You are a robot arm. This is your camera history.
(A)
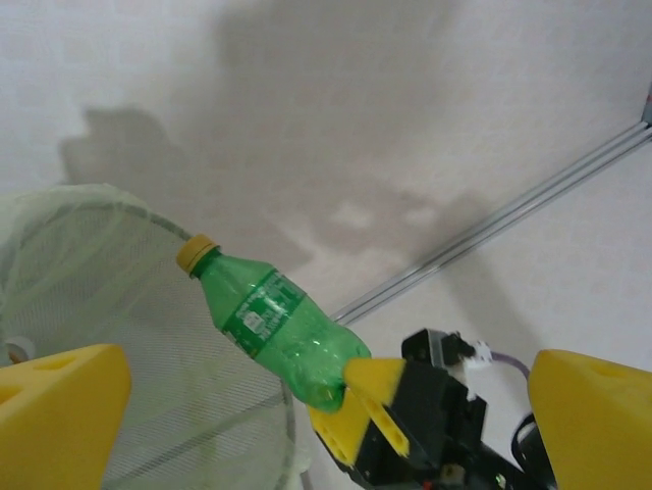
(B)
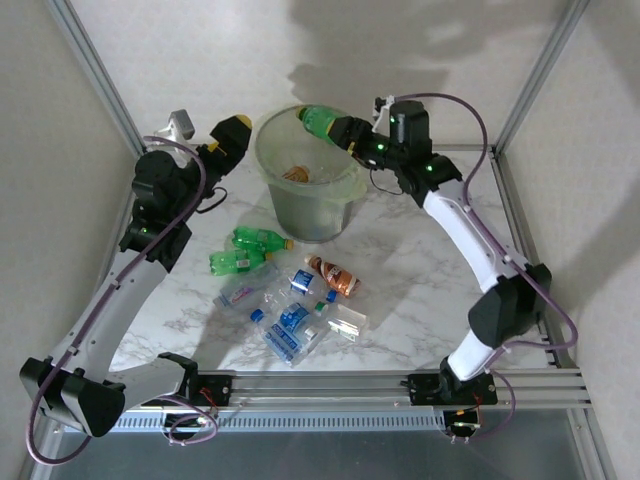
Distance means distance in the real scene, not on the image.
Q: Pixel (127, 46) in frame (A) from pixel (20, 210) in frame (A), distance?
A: 24.0 cm
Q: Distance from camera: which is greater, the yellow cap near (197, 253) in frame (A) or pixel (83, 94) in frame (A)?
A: Pixel (83, 94) in frame (A)
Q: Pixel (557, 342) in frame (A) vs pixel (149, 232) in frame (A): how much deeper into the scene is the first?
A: 36.2 cm
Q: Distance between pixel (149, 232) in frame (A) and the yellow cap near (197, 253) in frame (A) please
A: 10.1 cm
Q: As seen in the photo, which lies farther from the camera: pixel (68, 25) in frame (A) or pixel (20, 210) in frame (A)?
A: Pixel (68, 25) in frame (A)
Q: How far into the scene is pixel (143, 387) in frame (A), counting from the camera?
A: 43.8 cm
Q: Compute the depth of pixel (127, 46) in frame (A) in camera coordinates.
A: 38.7 cm
